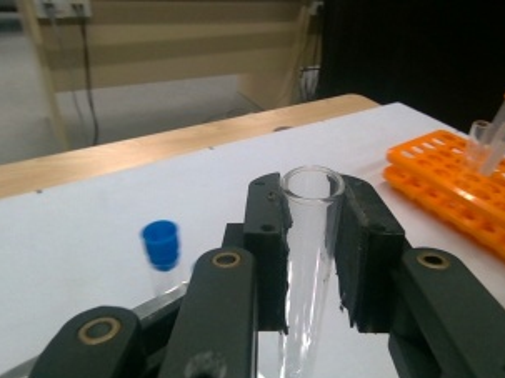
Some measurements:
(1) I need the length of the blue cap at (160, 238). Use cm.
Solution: approx. 2.3 centimeters
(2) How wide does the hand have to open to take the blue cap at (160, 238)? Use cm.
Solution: approx. 1.3 centimeters
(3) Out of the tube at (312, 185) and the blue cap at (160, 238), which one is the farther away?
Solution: the blue cap
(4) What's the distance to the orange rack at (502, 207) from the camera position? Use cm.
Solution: approx. 35.3 centimeters
